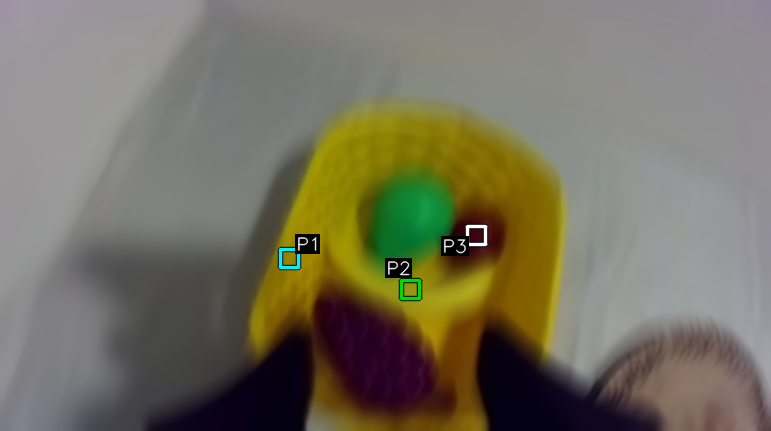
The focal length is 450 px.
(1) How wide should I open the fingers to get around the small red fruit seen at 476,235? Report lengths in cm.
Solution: Somewhere near 5.3 centimetres.
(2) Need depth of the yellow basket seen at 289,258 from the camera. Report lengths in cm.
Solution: The yellow basket seen at 289,258 sits about 29.8 centimetres away.
